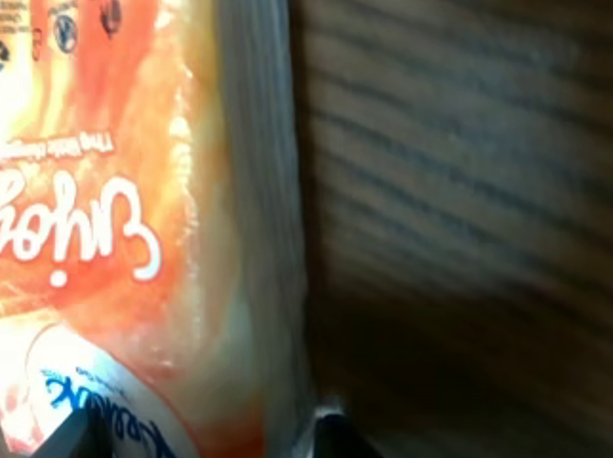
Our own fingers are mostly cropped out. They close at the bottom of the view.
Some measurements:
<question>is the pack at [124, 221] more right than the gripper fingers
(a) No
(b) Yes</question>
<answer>(a) No</answer>
